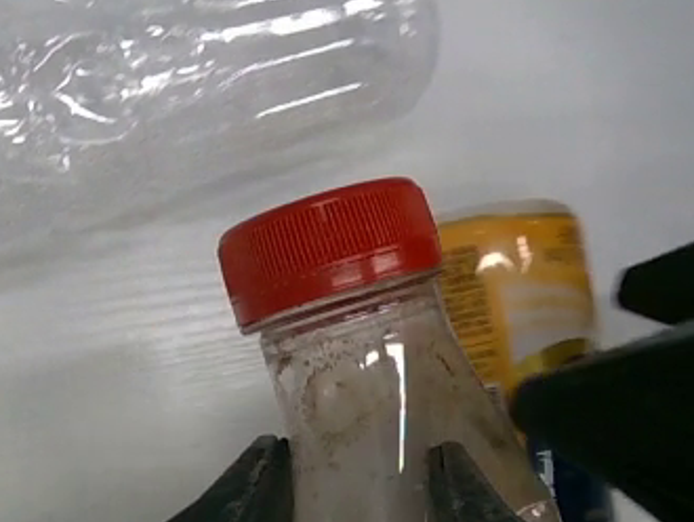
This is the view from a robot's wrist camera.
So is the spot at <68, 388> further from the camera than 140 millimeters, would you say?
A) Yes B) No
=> A
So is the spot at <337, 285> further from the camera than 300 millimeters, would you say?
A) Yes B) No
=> B
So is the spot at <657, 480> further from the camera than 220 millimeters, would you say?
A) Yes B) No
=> B
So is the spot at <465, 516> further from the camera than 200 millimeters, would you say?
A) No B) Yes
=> A
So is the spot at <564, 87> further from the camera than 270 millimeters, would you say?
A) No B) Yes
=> B
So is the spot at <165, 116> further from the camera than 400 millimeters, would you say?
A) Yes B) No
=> B
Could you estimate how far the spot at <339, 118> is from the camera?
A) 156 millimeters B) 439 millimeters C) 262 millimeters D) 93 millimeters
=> C
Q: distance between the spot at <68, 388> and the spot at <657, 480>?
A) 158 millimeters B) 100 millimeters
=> A
